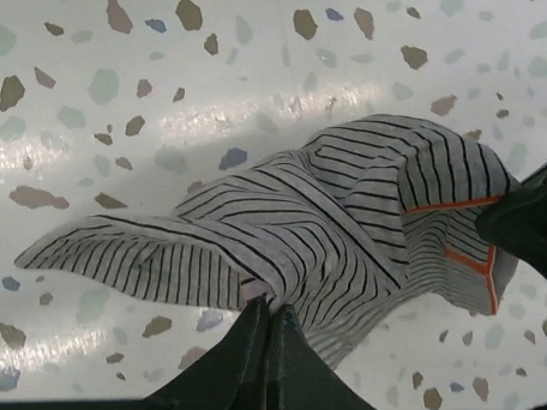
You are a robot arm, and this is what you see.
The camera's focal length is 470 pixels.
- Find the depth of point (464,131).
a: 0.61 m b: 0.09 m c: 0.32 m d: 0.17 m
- c
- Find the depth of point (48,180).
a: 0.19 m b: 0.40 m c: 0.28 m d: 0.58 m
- c
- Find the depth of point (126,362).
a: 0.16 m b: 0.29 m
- b
